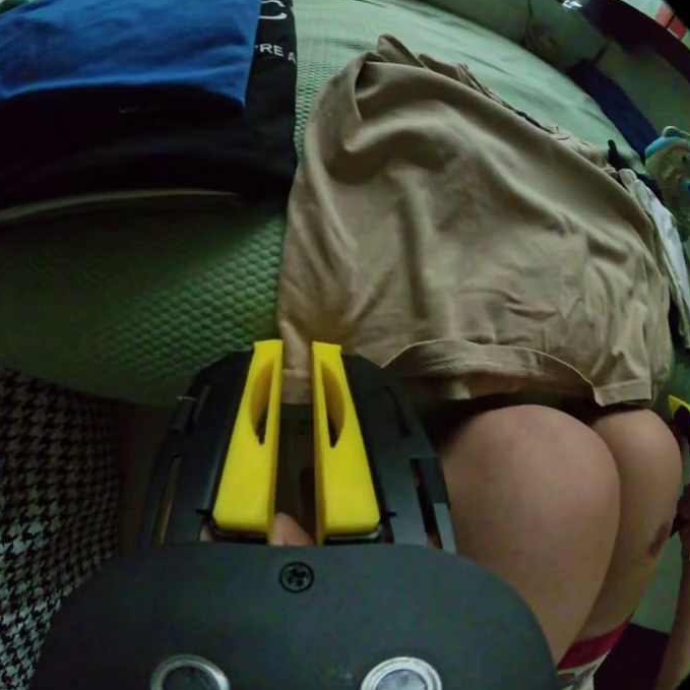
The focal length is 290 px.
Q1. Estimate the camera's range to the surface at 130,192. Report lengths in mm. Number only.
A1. 174

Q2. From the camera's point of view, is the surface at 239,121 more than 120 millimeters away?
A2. Yes.

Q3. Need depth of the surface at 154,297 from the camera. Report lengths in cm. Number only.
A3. 20.0

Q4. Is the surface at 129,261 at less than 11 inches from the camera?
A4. Yes.

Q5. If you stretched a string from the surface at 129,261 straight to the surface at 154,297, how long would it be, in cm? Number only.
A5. 4.3

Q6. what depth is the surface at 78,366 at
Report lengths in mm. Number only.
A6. 198

